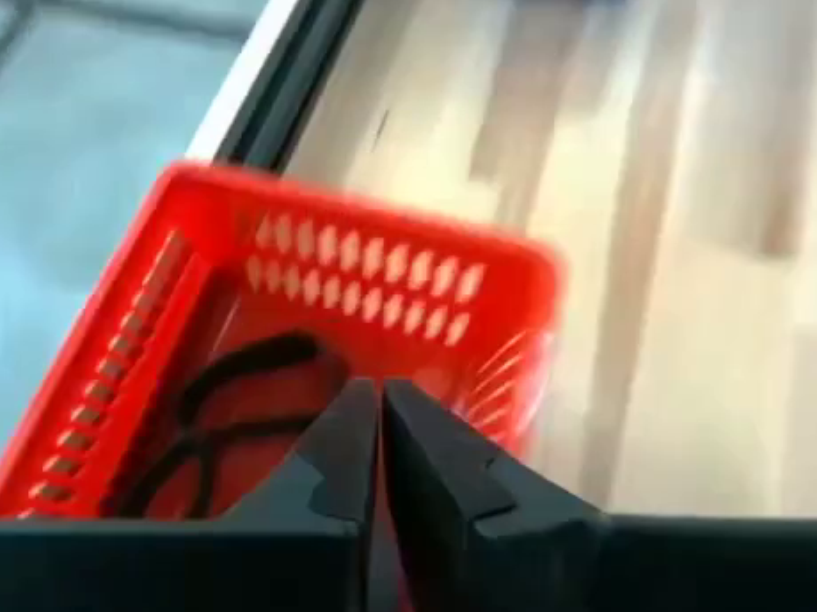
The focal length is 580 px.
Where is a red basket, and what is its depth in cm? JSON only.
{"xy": [261, 256], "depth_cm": 18.3}
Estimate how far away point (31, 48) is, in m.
1.562
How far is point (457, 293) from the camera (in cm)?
16.2
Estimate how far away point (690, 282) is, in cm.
19.0
